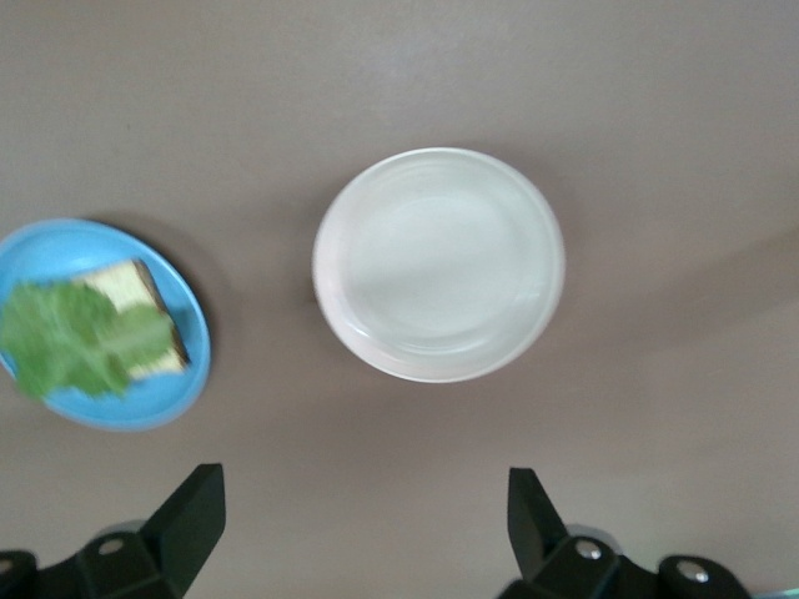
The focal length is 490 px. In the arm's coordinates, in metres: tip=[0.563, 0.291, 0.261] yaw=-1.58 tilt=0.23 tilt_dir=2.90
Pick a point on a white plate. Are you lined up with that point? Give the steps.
White plate: pixel (437, 262)
Going straight down, the gripper lands at: (402, 267)
Error right in the picture ≈ 0.029 m
Error up in the picture ≈ 0.003 m
Picture right, in the arm's axes = (cos(yaw), sin(yaw)) = (cos(-1.58), sin(-1.58)) = (-0.009, -1.000)
Picture up, in the arm's axes = (-sin(yaw), cos(yaw)) = (1.000, -0.009)
Move = error right * picture right + error up * picture up = 0.029 * (-0.009, -1.000) + 0.003 * (1.000, -0.009) = (0.003, -0.029) m
New position = tip + move = (0.563, 0.291) + (0.003, -0.029) = (0.566, 0.262) m
Distance to move = sqrt(0.003^2 + (-0.029)^2) = 0.029 m
Lined up (within 0.02 m)? 0.029 >= 0.02, so no
